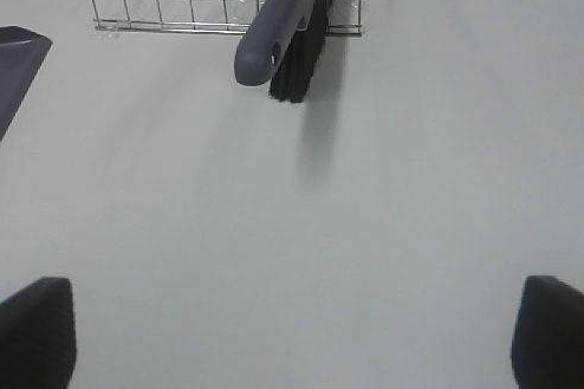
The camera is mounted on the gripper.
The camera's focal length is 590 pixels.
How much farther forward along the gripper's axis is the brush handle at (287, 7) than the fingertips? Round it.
The brush handle at (287, 7) is 36 cm ahead.
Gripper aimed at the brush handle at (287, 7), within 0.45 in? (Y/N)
N.
